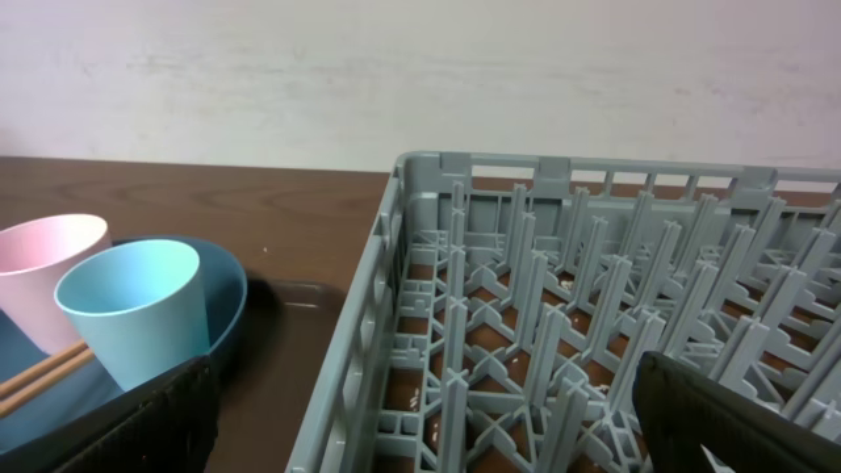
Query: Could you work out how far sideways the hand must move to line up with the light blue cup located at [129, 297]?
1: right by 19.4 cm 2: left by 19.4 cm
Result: 2
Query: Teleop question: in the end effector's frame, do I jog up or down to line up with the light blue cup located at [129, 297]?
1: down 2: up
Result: 1
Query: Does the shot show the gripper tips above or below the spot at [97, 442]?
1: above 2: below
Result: 1
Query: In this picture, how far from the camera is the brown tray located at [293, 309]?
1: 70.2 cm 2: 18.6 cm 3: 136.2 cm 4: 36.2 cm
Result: 4
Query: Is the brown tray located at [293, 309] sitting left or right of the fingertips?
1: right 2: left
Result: 2
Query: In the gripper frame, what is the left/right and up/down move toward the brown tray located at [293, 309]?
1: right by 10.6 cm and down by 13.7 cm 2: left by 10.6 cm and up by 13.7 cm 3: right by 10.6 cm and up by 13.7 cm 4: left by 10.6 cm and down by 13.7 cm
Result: 4
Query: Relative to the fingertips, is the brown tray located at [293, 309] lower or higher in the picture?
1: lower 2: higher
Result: 2
